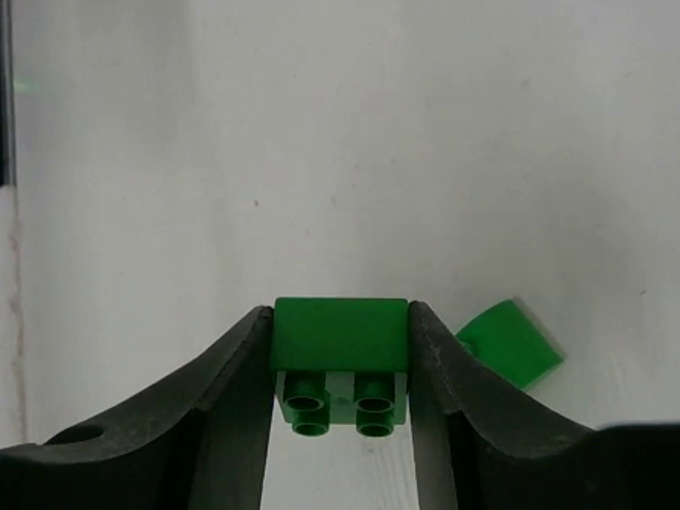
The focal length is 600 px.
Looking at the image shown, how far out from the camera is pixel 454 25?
268 millimetres

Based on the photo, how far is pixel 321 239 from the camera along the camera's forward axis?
29.5 cm

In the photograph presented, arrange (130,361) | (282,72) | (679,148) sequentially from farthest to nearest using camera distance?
(130,361)
(282,72)
(679,148)

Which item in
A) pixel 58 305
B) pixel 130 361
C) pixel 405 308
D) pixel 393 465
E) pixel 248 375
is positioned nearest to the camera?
pixel 248 375

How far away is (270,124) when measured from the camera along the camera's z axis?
1.051 ft

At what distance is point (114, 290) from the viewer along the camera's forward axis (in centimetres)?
37.4

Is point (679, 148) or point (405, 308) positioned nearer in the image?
point (405, 308)

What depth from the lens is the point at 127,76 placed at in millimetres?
390

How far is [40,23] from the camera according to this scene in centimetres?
45.2

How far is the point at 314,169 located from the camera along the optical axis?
0.30 m

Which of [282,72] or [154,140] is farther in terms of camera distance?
[154,140]

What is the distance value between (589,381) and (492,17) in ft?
0.52

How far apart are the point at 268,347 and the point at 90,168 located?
12.37 inches

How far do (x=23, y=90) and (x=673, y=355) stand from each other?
0.46 meters

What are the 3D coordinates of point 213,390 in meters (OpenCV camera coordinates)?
(-0.019, 0.021, 0.093)

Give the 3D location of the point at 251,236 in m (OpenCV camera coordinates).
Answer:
(-0.046, -0.010, 0.320)

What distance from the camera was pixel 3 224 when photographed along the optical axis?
1.455ft

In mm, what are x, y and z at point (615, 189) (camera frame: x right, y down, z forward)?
(106, -25, 225)

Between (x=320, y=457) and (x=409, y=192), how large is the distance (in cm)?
13.0

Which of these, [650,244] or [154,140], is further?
[154,140]

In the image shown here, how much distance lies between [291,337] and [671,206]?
156mm

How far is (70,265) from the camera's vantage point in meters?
0.40

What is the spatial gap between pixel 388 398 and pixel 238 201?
20.8 cm
